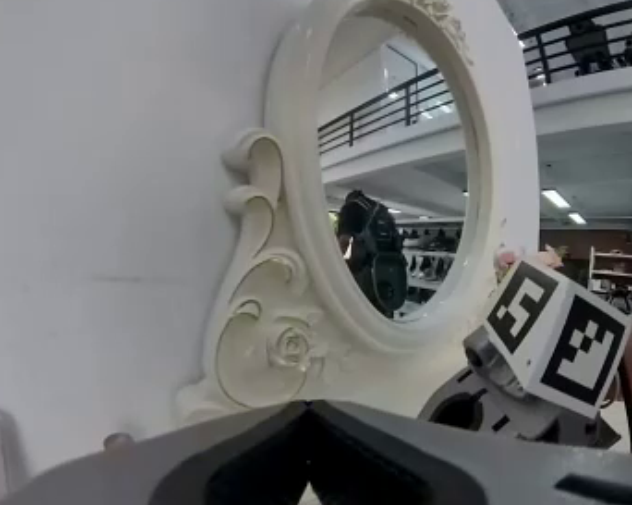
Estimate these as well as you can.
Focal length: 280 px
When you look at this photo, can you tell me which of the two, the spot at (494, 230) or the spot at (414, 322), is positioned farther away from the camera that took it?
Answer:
spot at (494, 230)
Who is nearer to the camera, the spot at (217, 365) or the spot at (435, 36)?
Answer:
spot at (217, 365)
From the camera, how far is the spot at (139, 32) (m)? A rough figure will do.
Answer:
0.24
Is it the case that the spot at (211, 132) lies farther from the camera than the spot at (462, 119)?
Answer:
no
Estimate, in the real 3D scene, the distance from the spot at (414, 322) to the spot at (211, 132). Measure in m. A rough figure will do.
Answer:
0.43
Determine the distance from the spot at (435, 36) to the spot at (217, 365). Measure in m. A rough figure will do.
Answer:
0.70
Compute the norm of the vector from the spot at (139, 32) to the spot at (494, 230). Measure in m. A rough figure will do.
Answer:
0.72
